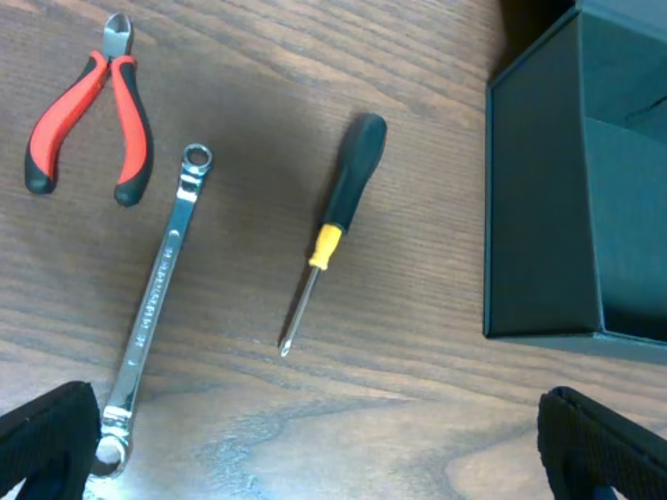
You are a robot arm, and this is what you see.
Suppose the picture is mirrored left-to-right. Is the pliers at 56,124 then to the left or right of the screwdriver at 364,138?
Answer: right
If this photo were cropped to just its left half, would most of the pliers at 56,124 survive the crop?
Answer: yes
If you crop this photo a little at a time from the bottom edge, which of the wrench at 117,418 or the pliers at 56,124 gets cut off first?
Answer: the wrench
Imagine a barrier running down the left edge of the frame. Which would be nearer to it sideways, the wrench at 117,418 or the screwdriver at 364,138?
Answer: the wrench
